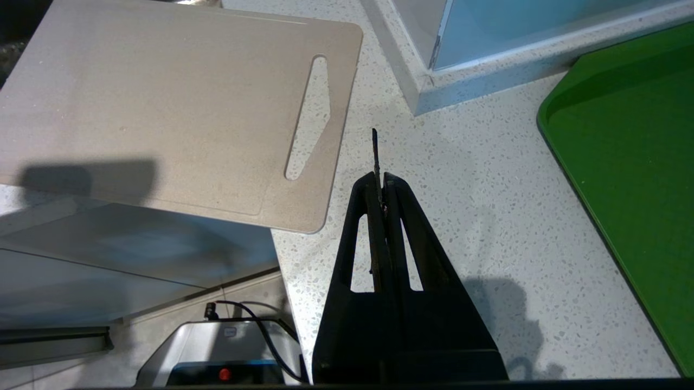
The spot at pixel (363, 96) and the worktop near (461, 216) sit about 15.9 centimeters from each other.
The z-distance from the camera to the worktop near (461, 216) is 32.3 centimeters.
The real-world distance between the spot at pixel (127, 316) and the spot at pixel (612, 102) is approximately 144.6 centimeters.
In camera coordinates, the spot at pixel (612, 102) has a depth of 36.6 centimeters.
The actual distance between the spot at pixel (502, 33) and the spot at pixel (661, 314) is close to 27.8 centimeters.
The spot at pixel (661, 314) sits 29.5 centimeters from the camera.
In the depth comparison of the spot at pixel (502, 33) and the spot at pixel (363, 96), the closer one is the spot at pixel (502, 33).
distance from the spot at pixel (554, 180) to the spot at pixel (623, 302) is roughly 12.0 centimeters
